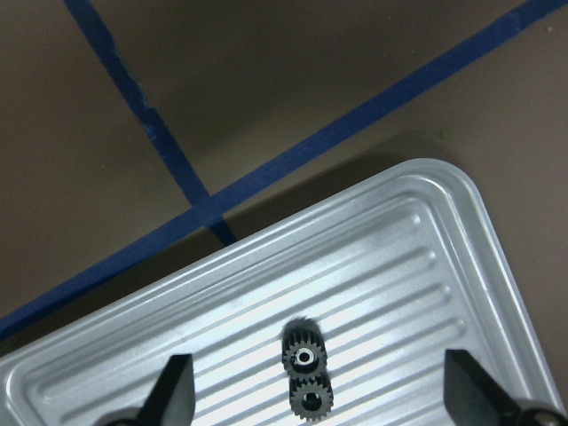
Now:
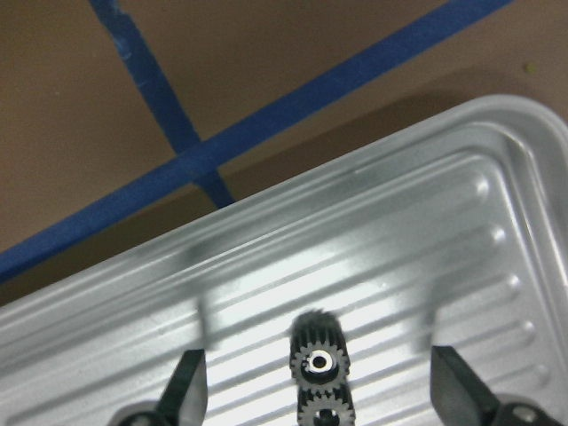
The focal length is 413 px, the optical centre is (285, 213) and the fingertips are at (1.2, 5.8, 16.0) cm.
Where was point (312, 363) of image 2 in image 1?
[299, 358]
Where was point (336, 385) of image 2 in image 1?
[318, 374]
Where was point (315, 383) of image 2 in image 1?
[302, 373]
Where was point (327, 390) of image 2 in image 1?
[310, 378]
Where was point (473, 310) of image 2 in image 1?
[417, 312]
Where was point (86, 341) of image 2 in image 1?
[125, 350]
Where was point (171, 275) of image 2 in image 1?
[189, 297]
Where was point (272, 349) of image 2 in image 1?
[269, 349]
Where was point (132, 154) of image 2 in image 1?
[158, 208]
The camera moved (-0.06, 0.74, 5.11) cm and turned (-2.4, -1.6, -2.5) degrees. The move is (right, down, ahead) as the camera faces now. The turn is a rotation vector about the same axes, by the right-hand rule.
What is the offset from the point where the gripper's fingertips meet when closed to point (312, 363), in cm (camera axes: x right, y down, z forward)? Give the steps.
In image 1: (299, 358)
Lens distortion: small
Corrected for the turn = (299, 358) rotated by (2.4, 1.6, 2.5) degrees = (304, 340)
Parallax in y = 340 - 363 = -23 px
Pixels from centre = 340 - 213 = 127 px
Depth = (focal length * move down - pixels from centre * move ahead) / parallax = (413 * 0.74 - 127 * 5.11) / (-23) = (305.62 - 648.97) / (-23) = -343.35 / (-23) = 14.9 cm
Right of the camera = (x - centre x) * depth / focal length = (312 - 285) * 14.9 / 413 = 1.0 cm
Down from the camera = (y - centre y) * depth / focal length = (363 - 213) * 14.9 / 413 = 5.4 cm
Offset = (right, down, depth) - fingertips = (1.0, 5.4, 14.9) - (1.2, 5.8, 16.0) = (-0.2, -0.4, -1.1) cm
Between the fingers? yes
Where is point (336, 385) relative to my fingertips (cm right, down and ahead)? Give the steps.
In image 1: (318, 374)
Lens distortion: small
Corrected for the turn = (318, 374) rotated by (2.4, 1.6, 2.5) degrees = (322, 356)
Parallax in y = 356 - 385 = -29 px
Pixels from centre = 356 - 213 = 143 px
Depth = (focal length * move down - pixels from centre * move ahead) / parallax = (413 * 0.74 - 143 * 5.11) / (-29) = (305.62 - 730.73) / (-29) = -425.11 / (-29) = 14.7 cm
Right of the camera = (x - centre x) * depth / focal length = (336 - 285) * 14.7 / 413 = 1.8 cm
Down from the camera = (y - centre y) * depth / focal length = (385 - 213) * 14.7 / 413 = 6.1 cm
Offset = (right, down, depth) - fingertips = (1.8, 6.1, 14.7) - (1.2, 5.8, 16.0) = (0.6, 0.3, -1.3) cm
Between the fingers? yes
